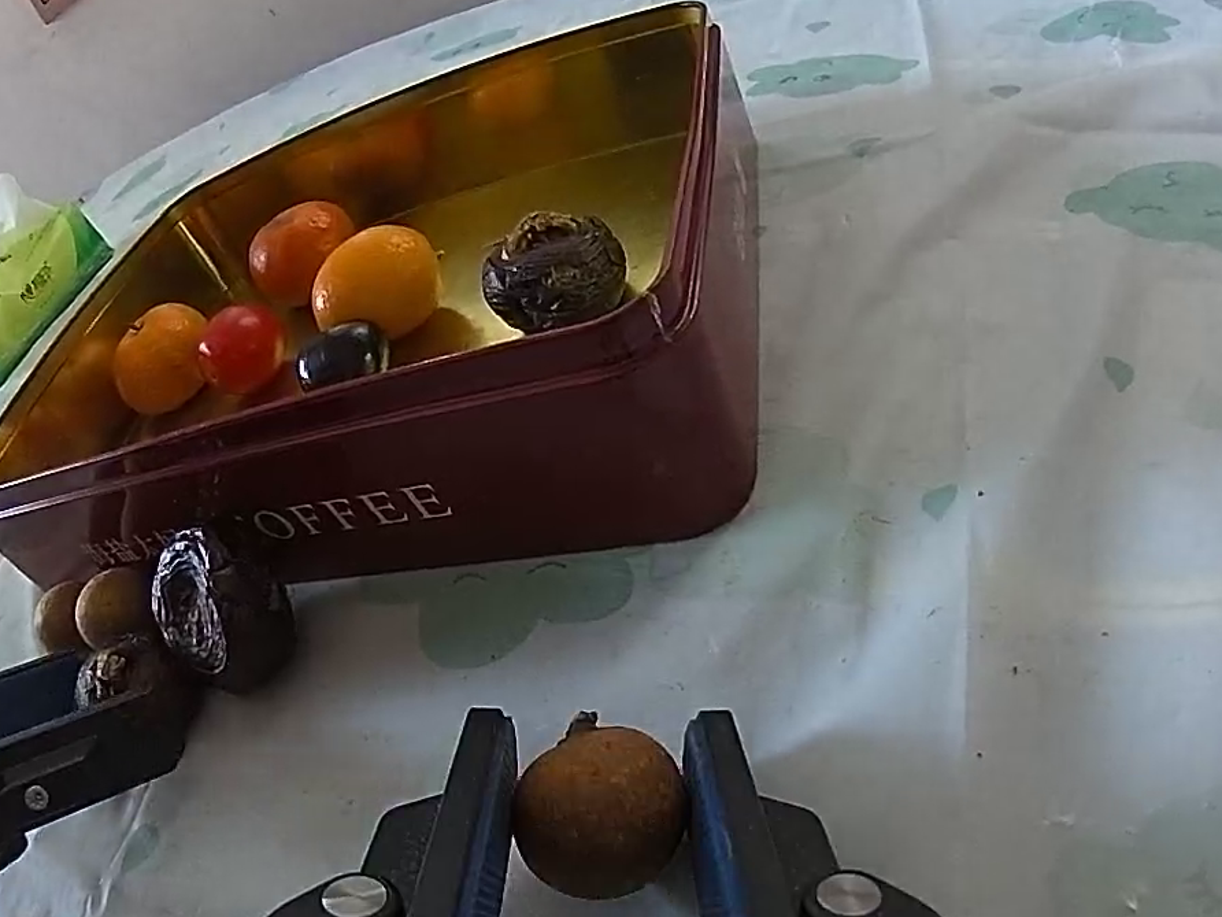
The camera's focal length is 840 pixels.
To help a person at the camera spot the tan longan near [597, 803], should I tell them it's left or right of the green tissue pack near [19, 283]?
right
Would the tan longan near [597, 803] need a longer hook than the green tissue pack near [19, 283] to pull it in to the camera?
no
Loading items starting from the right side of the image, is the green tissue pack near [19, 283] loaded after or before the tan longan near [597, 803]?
after
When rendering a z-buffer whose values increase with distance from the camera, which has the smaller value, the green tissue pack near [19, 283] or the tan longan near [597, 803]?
the tan longan
